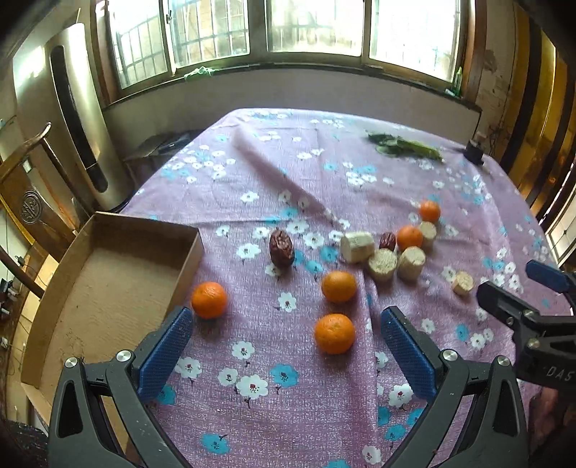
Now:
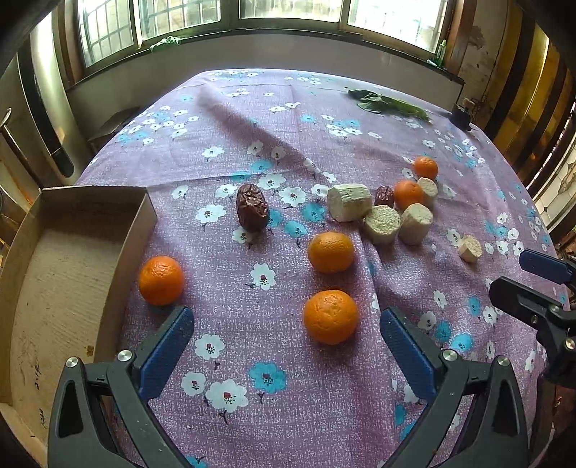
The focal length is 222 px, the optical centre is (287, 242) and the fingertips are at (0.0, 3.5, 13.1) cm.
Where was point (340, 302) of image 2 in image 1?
[341, 323]
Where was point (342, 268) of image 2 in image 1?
[346, 298]
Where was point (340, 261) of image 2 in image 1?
[345, 293]
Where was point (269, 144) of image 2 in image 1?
[296, 194]
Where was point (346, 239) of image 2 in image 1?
[351, 276]
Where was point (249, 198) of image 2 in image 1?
[279, 242]
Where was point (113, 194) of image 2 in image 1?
[166, 229]
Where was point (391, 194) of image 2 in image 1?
[393, 239]
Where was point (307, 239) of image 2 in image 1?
[323, 275]
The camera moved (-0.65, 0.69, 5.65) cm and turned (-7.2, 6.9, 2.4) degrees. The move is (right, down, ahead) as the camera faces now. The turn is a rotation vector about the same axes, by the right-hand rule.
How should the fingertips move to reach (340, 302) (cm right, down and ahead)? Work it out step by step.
Match in image 1: (341, 323)
Lens distortion: too large to triangulate
Depth ≈ 12.5 cm
Right of the camera ≈ 3.1 cm
Down from the camera ≈ 3.6 cm
Offset = (right, down, depth) − fingertips = (3.1, 3.6, 12.5) − (0.0, 3.5, 13.1) = (3.1, 0.1, -0.6) cm
Between the fingers? maybe
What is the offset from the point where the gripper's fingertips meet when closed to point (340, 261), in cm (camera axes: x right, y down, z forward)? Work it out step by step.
Match in image 1: (345, 293)
Lens distortion: too large to triangulate
Depth ≈ 14.9 cm
Right of the camera = (x − centre x) × depth / focal length = (340 − 287) × 14.9 / 222 = 3.6 cm
Down from the camera = (y − centre y) × depth / focal length = (261 − 242) × 14.9 / 222 = 1.3 cm
Offset = (right, down, depth) − fingertips = (3.6, 1.3, 14.9) − (0.0, 3.5, 13.1) = (3.6, -2.2, 1.8) cm
Between the fingers? no
